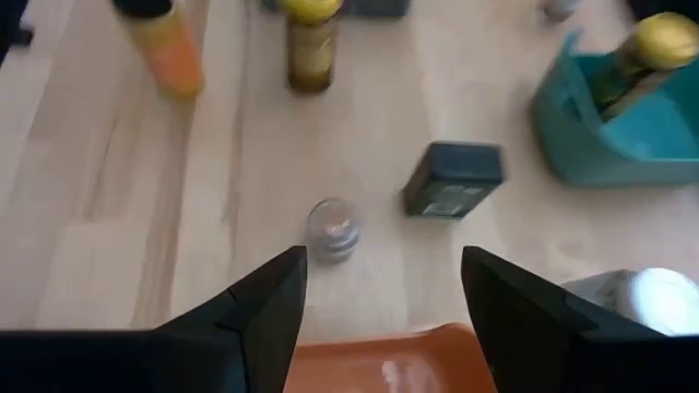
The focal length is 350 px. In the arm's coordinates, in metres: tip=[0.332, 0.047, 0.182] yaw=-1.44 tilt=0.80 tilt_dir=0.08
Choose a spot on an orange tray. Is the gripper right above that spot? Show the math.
Orange tray: at (430, 361)
Spot straight below the gripper: (352, 323)
Gap right in the picture ≈ 0.060 m
Gap up in the picture ≈ -0.027 m
Picture right, in the arm's axes = (cos(yaw), sin(yaw)) = (cos(-1.44), sin(-1.44)) = (0.130, -0.991)
Picture up, in the arm's axes = (-sin(yaw), cos(yaw)) = (0.991, 0.130)
Move = gap right × picture right + gap up × picture up = 0.060 × (0.130, -0.991) + (-0.027) × (0.991, 0.130) = (-0.019, -0.063) m
New position = tip + move = (0.332, 0.047) + (-0.019, -0.063) = (0.313, -0.016) m
Length of the move = √((-0.019)² + (-0.063)²) = 0.066 m
Lined up (within 0.02 m)? 0.066 ≥ 0.02, so no
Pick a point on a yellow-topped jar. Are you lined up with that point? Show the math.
Yellow-topped jar: at (314, 26)
Spot straight below the gripper: (352, 323)
Gap right in the picture ≈ -0.036 m
Gap up in the picture ≈ 0.216 m
Picture right, in the arm's axes = (cos(yaw), sin(yaw)) = (cos(-1.44), sin(-1.44)) = (0.130, -0.991)
Picture up, in the arm's axes = (-sin(yaw), cos(yaw)) = (0.991, 0.130)
Move = gap right × picture right + gap up × picture up = -0.036 × (0.130, -0.991) + 0.216 × (0.991, 0.130) = (0.209, 0.064) m
New position = tip + move = (0.332, 0.047) + (0.209, 0.064) = (0.541, 0.111) m
Length of the move = √(0.209² + 0.064²) = 0.219 m
Lined up (within 0.02 m)? 0.219 ≥ 0.02, so no
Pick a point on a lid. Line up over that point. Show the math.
Lid: at (666, 34)
Spot straight below the gripper: (352, 323)
Gap right in the picture ≈ 0.249 m
Gap up in the picture ≈ 0.212 m
Picture right, in the arm's axes = (cos(yaw), sin(yaw)) = (cos(-1.44), sin(-1.44)) = (0.130, -0.991)
Picture up, in the arm's axes = (-sin(yaw), cos(yaw)) = (0.991, 0.130)
Move = gap right × picture right + gap up × picture up = 0.249 × (0.130, -0.991) + 0.212 × (0.991, 0.130) = (0.242, -0.219) m
New position = tip + move = (0.332, 0.047) + (0.242, -0.219) = (0.574, -0.172) m
Length of the move = √(0.242² + (-0.219)²) = 0.326 m
Lined up to begin with (within 0.02 m)? 0.326 ≥ 0.02, so no
